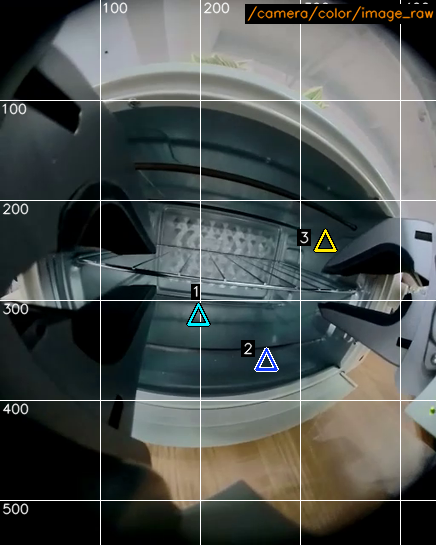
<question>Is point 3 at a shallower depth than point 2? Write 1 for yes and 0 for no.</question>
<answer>0</answer>
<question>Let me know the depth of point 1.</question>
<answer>251 millimetres</answer>
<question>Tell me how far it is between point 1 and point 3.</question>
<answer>273 millimetres</answer>
